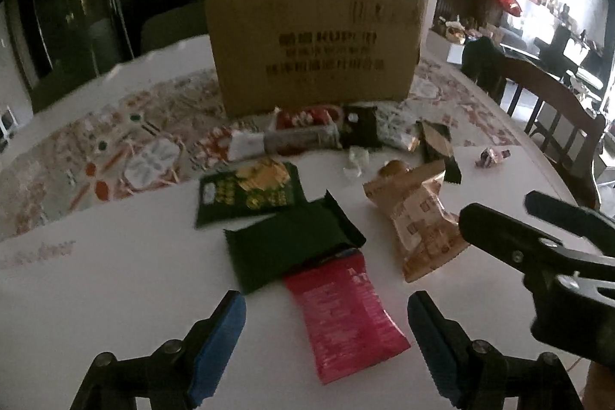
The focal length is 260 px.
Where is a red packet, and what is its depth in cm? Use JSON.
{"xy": [352, 333], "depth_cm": 13.9}
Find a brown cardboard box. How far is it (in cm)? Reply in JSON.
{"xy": [290, 43], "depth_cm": 21.4}
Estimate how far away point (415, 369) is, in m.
0.14
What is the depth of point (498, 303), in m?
0.17
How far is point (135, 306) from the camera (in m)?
0.15
